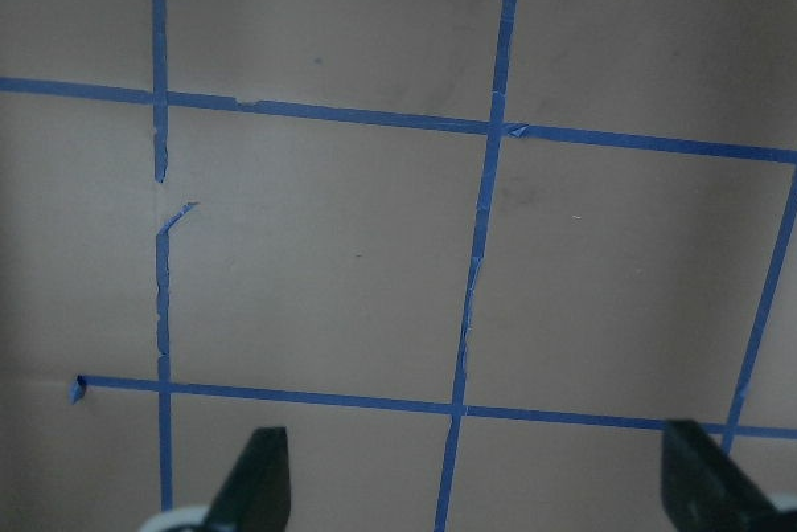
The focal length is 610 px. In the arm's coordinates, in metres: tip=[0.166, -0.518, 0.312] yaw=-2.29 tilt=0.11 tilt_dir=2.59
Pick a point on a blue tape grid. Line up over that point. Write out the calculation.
Blue tape grid: pixel (160, 98)
Spot straight below the gripper: (436, 205)
Error right in the image: about -0.196 m
Error up in the image: about 0.085 m
Image right, in the arm's axes = (cos(yaw), sin(yaw)) = (cos(-2.29), sin(-2.29)) = (-0.659, -0.752)
Image up, in the arm's axes = (-sin(yaw), cos(yaw)) = (0.752, -0.659)
Move = error right * image right + error up * image up = -0.196 * (-0.659, -0.752) + 0.085 * (0.752, -0.659) = (0.193, 0.091) m
New position = tip + move = (0.166, -0.518) + (0.193, 0.091) = (0.359, -0.427) m
Distance to move = sqrt(0.193^2 + 0.091^2) = 0.213 m
Lined up already (within 0.02 m)? 0.213 >= 0.02, so no
